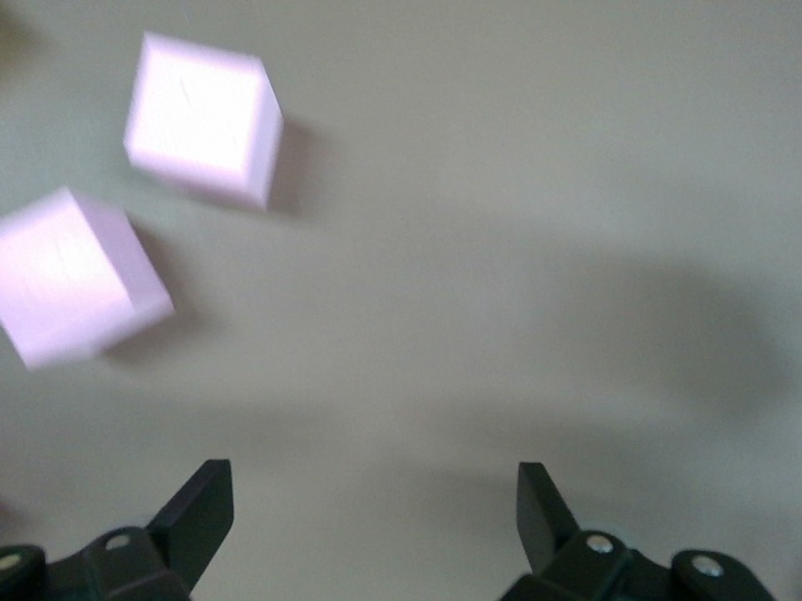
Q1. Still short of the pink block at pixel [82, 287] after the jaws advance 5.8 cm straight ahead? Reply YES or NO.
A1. YES

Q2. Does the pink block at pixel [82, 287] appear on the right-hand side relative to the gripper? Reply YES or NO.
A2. NO

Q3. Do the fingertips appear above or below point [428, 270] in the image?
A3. below

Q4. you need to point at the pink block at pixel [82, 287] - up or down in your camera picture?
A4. up

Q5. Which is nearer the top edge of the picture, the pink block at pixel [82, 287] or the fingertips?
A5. the pink block at pixel [82, 287]

